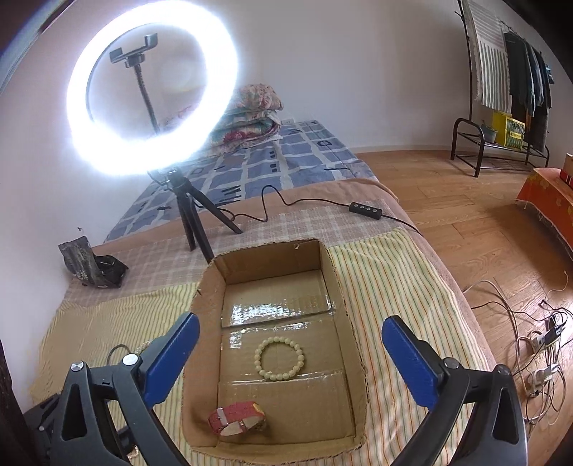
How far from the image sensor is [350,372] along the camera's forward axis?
19.9 centimetres

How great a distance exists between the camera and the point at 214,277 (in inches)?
12.12

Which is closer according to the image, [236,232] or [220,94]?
[220,94]

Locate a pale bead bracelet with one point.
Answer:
[280,358]

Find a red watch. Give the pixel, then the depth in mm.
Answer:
[237, 418], 148 mm

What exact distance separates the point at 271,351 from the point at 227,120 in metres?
1.03

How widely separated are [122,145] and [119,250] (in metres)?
0.42

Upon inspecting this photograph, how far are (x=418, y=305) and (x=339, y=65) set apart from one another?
156.4cm

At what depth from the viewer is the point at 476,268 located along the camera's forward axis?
0.62 metres

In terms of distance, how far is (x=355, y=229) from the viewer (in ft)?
1.30

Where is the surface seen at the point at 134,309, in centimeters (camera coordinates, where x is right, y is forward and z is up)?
(-30.0, 34.2, -11.6)

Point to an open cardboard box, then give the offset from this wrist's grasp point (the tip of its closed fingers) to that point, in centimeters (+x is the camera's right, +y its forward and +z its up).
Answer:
(204, 312), offset (-11.1, 13.7, -4.5)

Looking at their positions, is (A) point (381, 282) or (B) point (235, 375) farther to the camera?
(A) point (381, 282)

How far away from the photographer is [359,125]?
4.562ft

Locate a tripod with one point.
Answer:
(186, 219)

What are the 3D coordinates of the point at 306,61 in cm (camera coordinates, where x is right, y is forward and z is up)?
(11.5, 105.4, 124.3)

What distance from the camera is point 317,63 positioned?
3.494ft

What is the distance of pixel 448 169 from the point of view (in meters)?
1.20

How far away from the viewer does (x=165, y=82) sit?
3.291 feet

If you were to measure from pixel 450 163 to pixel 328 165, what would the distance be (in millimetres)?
1302

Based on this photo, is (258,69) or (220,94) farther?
(258,69)
